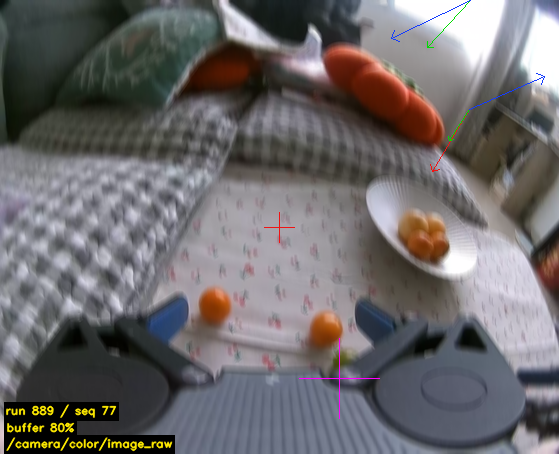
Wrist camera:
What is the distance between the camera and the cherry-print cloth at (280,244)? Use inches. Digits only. 13.0
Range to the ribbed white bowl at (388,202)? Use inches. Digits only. 15.5
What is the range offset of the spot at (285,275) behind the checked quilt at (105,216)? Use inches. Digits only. 2.7
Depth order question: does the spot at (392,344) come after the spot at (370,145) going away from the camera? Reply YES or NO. NO.
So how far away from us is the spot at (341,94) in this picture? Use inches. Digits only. 22.1
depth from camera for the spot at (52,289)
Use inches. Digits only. 6.4
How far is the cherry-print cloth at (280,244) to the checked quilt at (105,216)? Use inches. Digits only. 8.3
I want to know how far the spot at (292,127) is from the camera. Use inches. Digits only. 16.9
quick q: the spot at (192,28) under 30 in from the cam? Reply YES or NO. YES.
